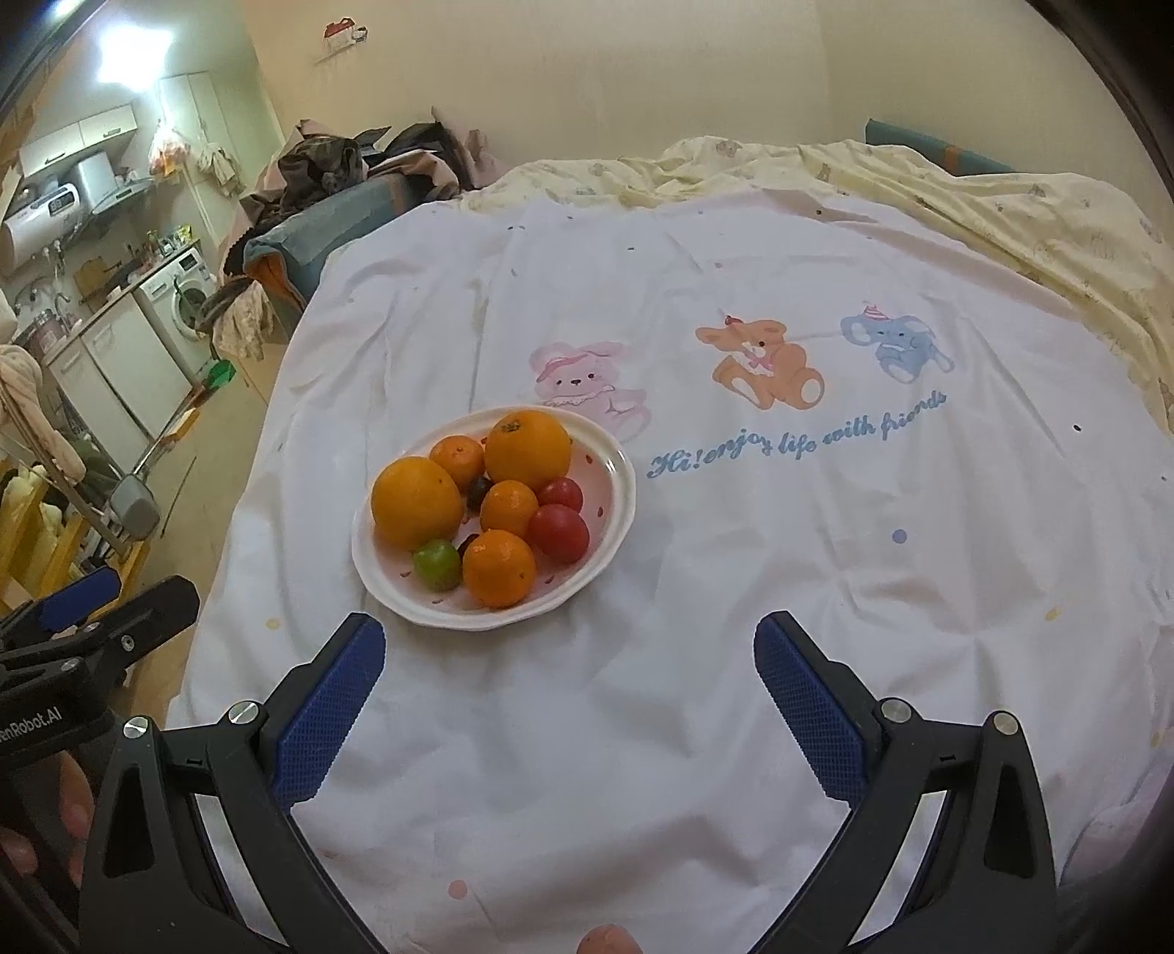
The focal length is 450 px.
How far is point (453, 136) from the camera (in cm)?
103.8
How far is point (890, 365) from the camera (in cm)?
32.4
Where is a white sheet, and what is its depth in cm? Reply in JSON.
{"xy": [593, 763], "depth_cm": 18.8}
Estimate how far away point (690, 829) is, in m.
0.147
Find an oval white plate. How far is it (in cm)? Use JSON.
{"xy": [601, 468], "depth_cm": 31.6}
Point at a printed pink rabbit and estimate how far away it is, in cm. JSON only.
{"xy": [577, 379], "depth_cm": 39.3}
